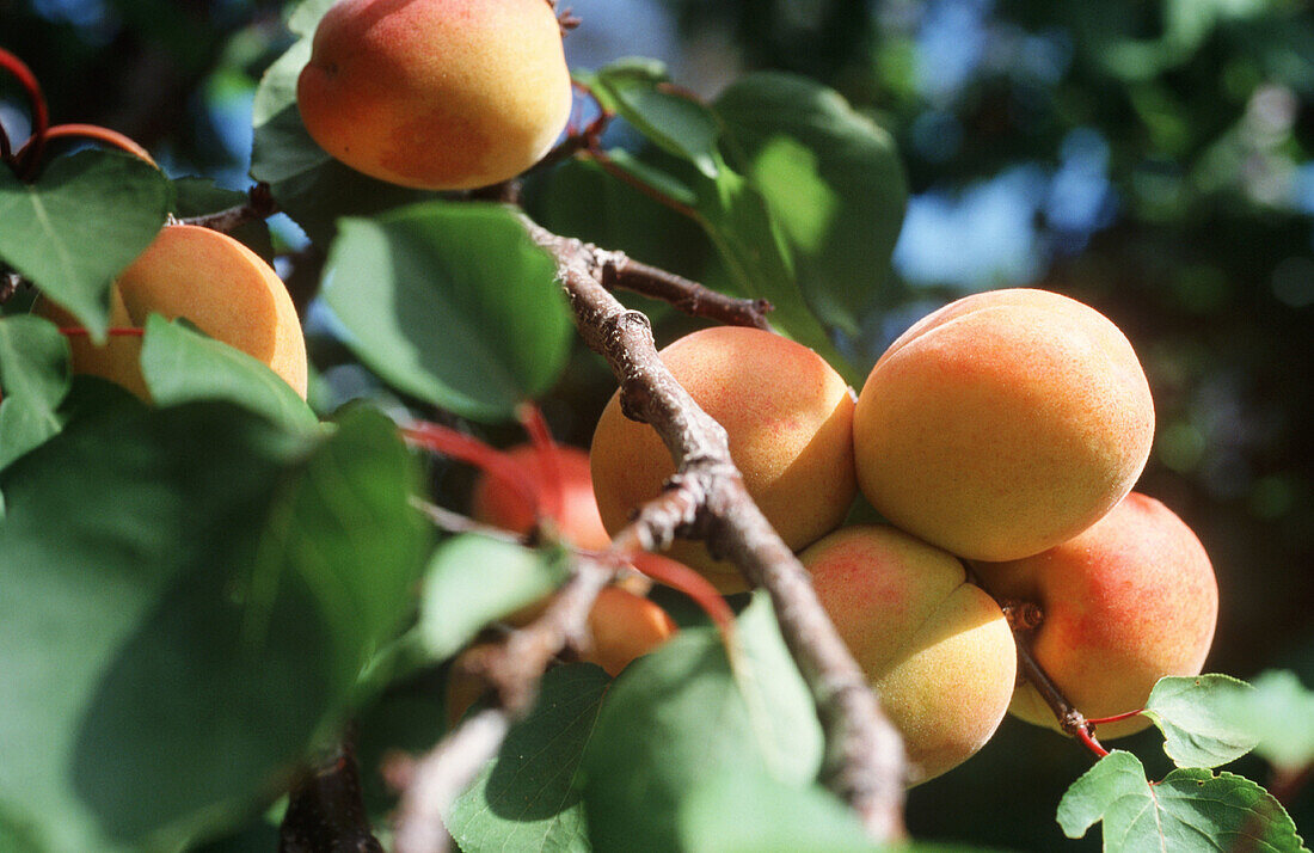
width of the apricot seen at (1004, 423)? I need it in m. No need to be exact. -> 0.05
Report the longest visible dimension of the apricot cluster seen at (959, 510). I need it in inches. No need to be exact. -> 4
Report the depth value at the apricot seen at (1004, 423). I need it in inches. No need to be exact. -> 8
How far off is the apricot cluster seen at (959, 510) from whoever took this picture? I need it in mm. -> 221
